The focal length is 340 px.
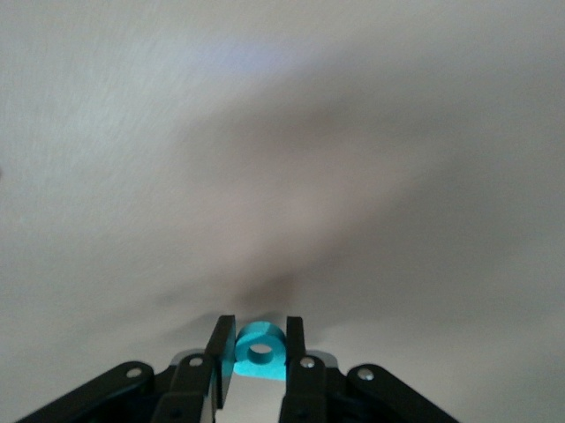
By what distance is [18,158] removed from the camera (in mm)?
146

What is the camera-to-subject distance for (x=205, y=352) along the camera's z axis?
125 millimetres

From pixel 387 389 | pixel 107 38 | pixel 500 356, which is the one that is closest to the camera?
pixel 387 389

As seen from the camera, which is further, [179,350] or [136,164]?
[179,350]

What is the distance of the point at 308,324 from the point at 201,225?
0.243 feet

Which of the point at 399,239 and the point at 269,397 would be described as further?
the point at 269,397

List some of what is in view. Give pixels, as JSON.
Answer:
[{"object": "small teal letter", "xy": [260, 350]}]

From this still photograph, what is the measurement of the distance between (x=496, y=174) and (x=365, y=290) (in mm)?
81

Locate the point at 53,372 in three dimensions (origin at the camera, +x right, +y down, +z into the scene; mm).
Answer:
(-121, 84, 177)

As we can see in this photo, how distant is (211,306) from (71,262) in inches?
2.71

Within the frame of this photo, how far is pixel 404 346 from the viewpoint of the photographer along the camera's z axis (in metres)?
0.180

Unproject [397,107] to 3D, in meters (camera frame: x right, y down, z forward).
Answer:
(0.048, -0.045, 0.146)

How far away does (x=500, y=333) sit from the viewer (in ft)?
0.592

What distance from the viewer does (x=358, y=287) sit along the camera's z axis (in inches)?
6.67

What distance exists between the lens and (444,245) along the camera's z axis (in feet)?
0.540

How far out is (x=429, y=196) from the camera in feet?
0.516

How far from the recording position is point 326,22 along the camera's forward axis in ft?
0.443

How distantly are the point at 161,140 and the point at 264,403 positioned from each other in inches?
5.86
